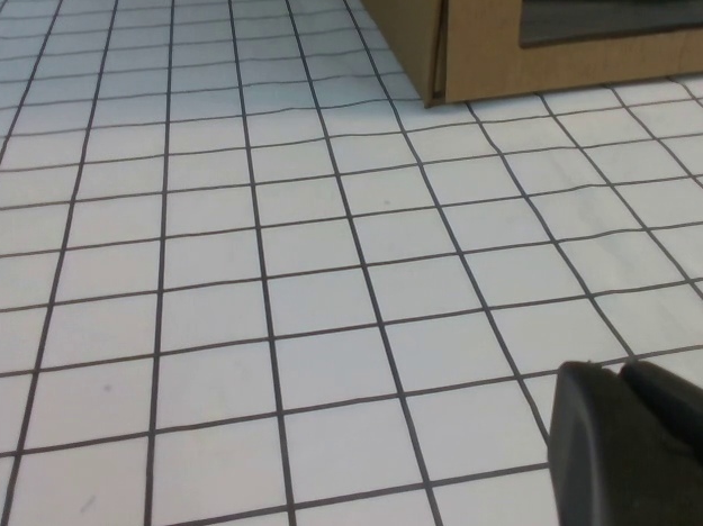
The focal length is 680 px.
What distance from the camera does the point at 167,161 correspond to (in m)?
0.40

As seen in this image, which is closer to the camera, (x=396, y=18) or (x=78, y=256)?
(x=78, y=256)

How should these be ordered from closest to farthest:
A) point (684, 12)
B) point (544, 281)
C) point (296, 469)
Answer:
1. point (296, 469)
2. point (544, 281)
3. point (684, 12)

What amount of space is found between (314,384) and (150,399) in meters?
0.06

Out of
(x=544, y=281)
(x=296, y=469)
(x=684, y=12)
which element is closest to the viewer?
(x=296, y=469)

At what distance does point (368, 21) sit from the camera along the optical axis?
0.55 m

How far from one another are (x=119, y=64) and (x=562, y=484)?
1.531ft

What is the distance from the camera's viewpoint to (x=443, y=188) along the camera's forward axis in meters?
0.37

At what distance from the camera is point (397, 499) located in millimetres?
235

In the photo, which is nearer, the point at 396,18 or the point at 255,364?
the point at 255,364

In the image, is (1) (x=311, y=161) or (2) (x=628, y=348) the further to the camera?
(1) (x=311, y=161)

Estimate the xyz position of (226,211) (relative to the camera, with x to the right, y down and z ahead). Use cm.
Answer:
(-6.6, -2.7, 36.0)

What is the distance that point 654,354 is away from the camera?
0.929 ft

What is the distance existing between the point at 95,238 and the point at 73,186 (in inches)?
2.06

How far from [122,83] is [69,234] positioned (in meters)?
0.16

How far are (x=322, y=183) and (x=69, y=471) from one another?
19.7 centimetres

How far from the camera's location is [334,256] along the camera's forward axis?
0.33 metres

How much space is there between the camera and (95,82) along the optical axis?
47.2 centimetres

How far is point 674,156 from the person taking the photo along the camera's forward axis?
15.46 inches

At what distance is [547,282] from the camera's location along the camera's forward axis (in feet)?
1.04

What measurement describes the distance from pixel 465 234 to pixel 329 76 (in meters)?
0.19

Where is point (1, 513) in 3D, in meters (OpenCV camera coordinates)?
(-0.119, 0.085, 0.234)

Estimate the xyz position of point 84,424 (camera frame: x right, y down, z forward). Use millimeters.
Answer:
(-101, 61, 261)
